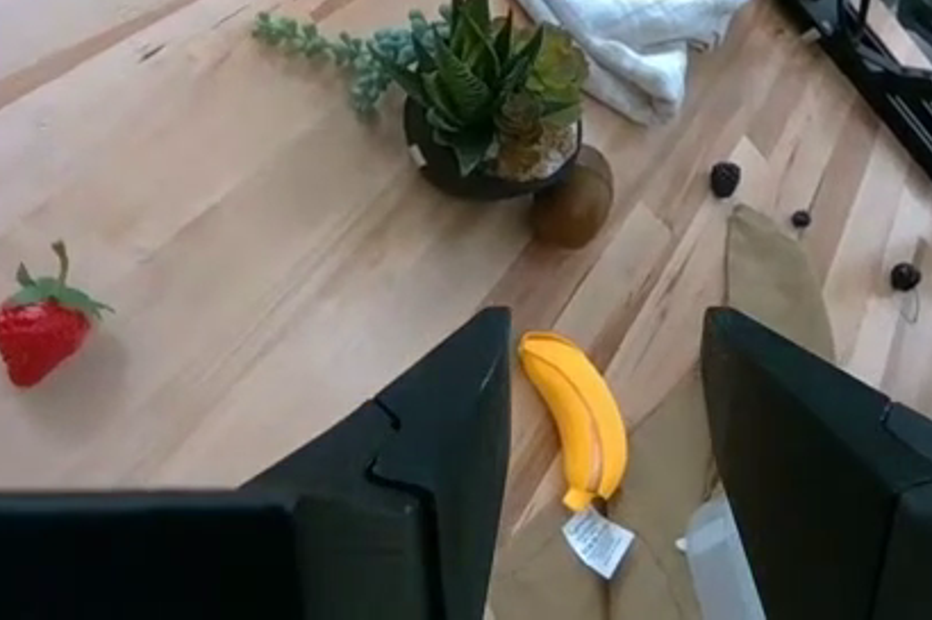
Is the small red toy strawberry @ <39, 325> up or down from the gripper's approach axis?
down
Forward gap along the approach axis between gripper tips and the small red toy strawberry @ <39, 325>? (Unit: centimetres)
about 15.1 centimetres
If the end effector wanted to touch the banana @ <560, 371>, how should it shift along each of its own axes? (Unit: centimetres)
0.7 centimetres left, 16.2 centimetres down and 25.4 centimetres forward
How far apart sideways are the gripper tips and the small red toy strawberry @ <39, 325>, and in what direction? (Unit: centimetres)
20.7 centimetres left
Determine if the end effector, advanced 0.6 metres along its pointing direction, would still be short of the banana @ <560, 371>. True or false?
false
